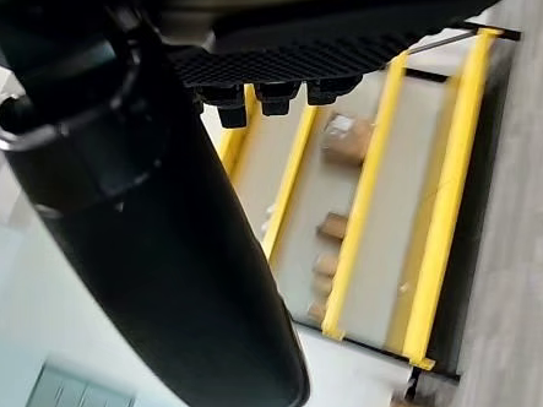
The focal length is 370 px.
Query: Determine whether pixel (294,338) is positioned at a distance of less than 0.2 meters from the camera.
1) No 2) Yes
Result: 2) Yes
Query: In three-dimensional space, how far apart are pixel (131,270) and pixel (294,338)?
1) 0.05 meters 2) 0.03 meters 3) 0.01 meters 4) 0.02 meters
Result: 1) 0.05 meters
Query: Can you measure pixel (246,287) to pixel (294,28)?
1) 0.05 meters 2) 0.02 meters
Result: 1) 0.05 meters
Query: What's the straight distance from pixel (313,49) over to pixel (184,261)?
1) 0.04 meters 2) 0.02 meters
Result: 1) 0.04 meters
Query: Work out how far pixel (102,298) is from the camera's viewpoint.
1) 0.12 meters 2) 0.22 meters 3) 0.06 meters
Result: 3) 0.06 meters
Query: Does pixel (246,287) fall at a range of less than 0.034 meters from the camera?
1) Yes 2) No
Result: 2) No
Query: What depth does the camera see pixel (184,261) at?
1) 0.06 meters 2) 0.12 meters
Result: 1) 0.06 meters
